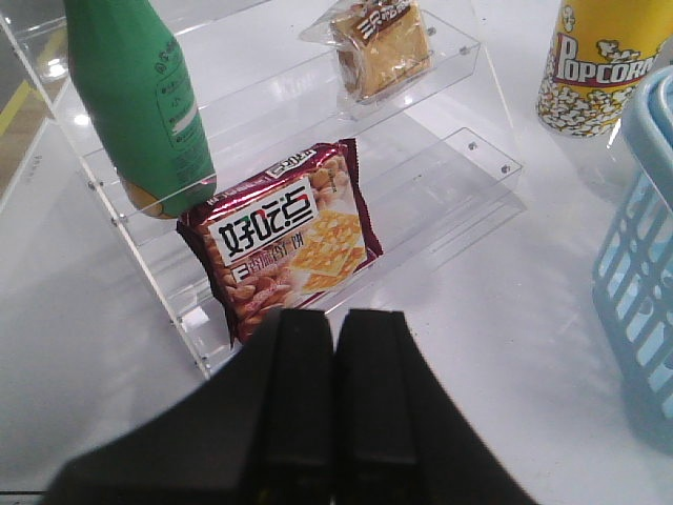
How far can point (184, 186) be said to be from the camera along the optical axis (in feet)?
1.173

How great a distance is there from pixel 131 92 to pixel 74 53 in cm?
3.6

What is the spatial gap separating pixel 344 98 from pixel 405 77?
0.055 metres

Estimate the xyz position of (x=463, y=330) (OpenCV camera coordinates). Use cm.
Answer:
(10.3, 8.3, 42.4)

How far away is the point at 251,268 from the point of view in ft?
1.218

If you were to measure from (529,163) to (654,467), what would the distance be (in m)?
0.303

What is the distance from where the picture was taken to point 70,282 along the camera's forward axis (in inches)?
18.39

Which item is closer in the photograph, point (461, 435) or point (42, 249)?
point (461, 435)

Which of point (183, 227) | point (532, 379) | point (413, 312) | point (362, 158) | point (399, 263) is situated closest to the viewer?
point (183, 227)

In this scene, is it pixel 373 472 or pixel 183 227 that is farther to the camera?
pixel 183 227

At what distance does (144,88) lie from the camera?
0.974 ft

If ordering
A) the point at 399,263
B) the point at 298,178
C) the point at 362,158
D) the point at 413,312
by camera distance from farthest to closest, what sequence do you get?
the point at 362,158 → the point at 399,263 → the point at 413,312 → the point at 298,178

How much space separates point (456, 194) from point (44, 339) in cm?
39.6

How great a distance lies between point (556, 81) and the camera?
540 mm

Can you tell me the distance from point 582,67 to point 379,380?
512 millimetres

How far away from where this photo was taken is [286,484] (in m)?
0.071

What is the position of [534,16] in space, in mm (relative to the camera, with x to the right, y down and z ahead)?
(278, -300, 732)

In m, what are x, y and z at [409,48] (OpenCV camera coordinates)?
(0.061, -0.152, 0.438)

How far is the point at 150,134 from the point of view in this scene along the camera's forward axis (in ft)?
1.045

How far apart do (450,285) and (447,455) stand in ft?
1.280

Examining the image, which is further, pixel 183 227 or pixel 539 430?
pixel 539 430

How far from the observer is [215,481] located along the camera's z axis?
62 mm

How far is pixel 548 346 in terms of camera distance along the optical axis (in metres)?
0.414
